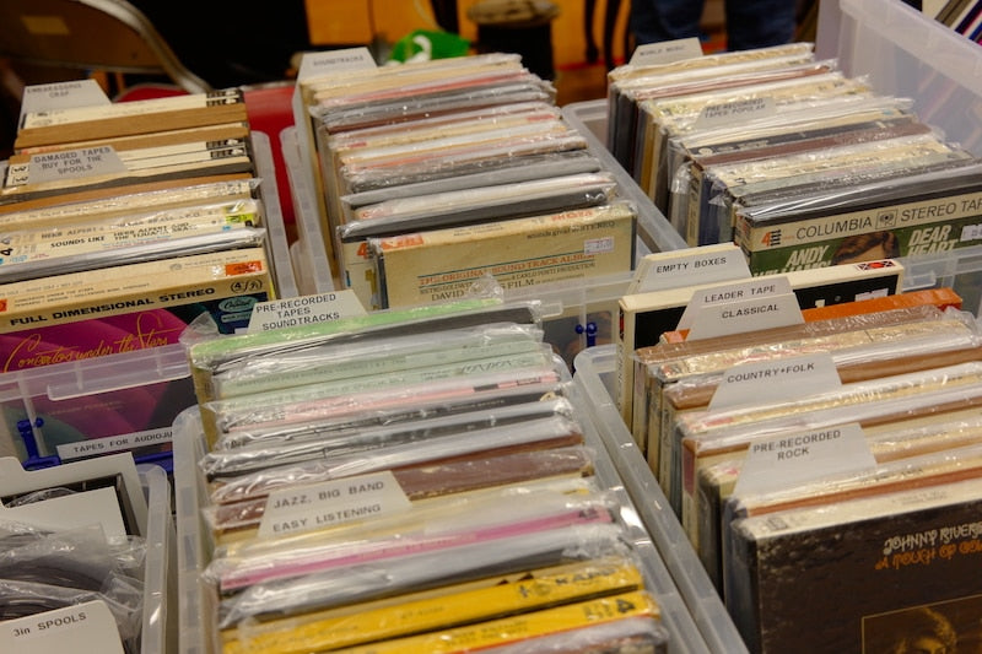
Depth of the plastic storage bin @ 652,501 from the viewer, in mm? 849 millimetres
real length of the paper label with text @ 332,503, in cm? 7.2 centimetres
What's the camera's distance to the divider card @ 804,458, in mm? 780 millimetres
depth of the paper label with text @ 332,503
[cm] 76.6 centimetres
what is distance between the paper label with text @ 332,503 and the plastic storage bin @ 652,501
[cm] 18.8 centimetres
